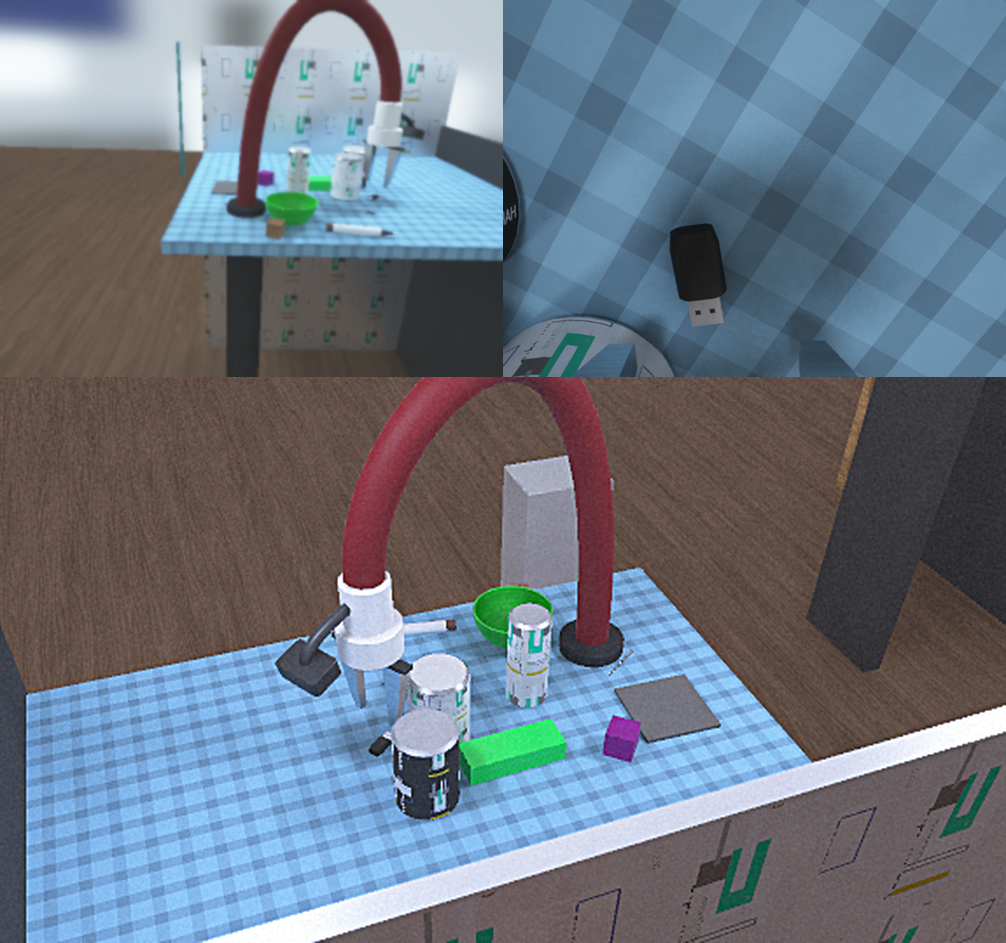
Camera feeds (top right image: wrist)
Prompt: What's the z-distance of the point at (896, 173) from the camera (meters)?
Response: 0.161

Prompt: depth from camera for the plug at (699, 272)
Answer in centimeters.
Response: 16.0

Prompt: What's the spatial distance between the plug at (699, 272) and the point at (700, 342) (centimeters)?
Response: 3.7

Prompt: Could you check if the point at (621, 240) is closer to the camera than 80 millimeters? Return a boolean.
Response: False

